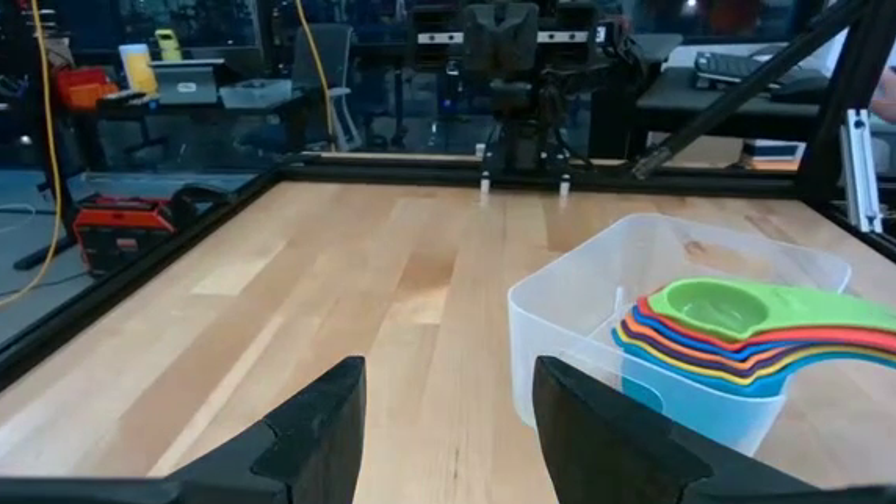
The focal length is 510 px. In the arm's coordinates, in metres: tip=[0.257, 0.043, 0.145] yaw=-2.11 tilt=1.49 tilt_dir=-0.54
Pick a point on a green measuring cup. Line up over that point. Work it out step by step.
Green measuring cup: pixel (735, 310)
Going straight down, the gripper lands: below the image
Gap right in the image ≈ 0.181 m
Gap up in the image ≈ 0.164 m
Image right, in the arm's axes = (cos(yaw), sin(yaw)) = (cos(-2.11), sin(-2.11)) = (-0.513, -0.858)
Image up, in the arm's axes = (-sin(yaw), cos(yaw)) = (0.858, -0.513)
Move = gap right × image right + gap up × image up = 0.181 × (-0.513, -0.858) + 0.164 × (0.858, -0.513) = (0.048, -0.239) m
New position = tip + move = (0.257, 0.043) + (0.048, -0.239) = (0.305, -0.196) m
Length of the move = √(0.048² + (-0.239)²) = 0.244 m
Lined up already (within 0.02 m)? 0.244 ≥ 0.02, so no
